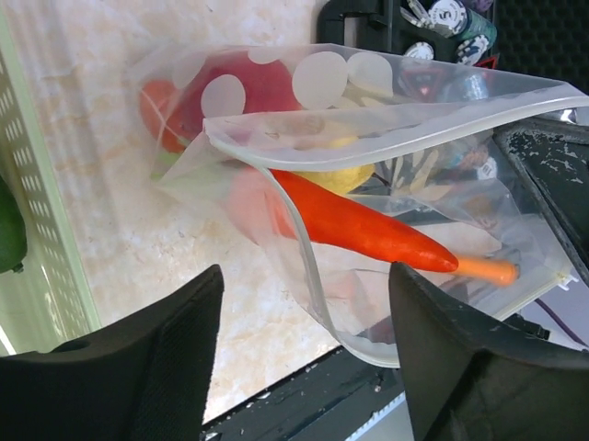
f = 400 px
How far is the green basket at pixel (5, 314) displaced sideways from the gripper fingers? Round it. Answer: left 20 cm
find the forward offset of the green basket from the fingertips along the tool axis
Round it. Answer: 4 cm
